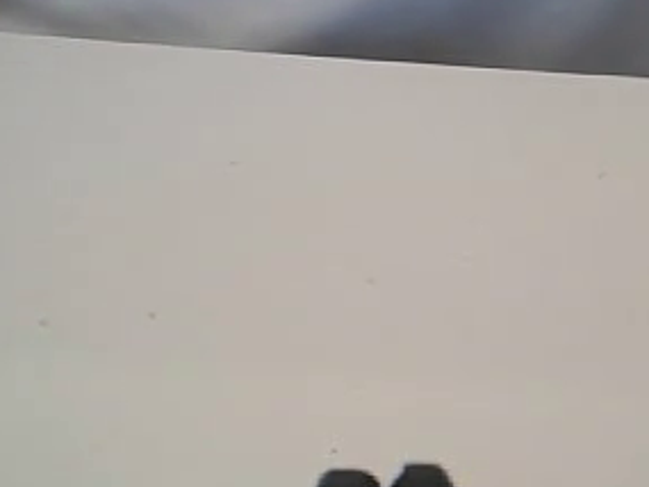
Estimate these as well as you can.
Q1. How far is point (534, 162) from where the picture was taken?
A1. That's 56.9 cm.

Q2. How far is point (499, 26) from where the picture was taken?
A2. That's 80.1 cm.

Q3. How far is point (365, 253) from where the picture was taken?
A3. That's 49.5 cm.

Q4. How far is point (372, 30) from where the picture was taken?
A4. That's 80.9 cm.

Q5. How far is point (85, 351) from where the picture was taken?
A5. That's 43.4 cm.

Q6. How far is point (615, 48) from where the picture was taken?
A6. That's 80.8 cm.

